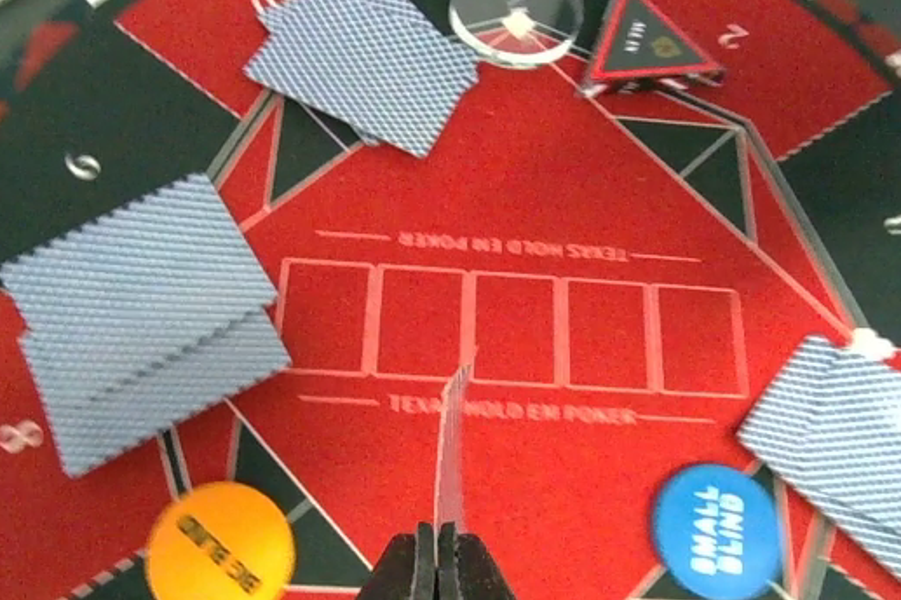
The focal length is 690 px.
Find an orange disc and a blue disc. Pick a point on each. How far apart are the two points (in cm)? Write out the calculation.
Orange disc: pixel (222, 557), depth ~ 23.2 cm
Blue disc: pixel (718, 531), depth ~ 24.7 cm
Difference across the image ~ 17.6 cm
Depth difference = 24.7 - 23.2 = 1.5 cm
Straight-line distance = sqrt(difference across the image**2 + depth difference**2) = sqrt(17.6**2 + 1.5**2) = 17.7 cm
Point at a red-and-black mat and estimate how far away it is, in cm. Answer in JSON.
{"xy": [570, 206], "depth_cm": 28.8}
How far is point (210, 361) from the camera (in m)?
0.252
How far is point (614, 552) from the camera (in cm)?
24.6
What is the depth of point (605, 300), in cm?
27.6
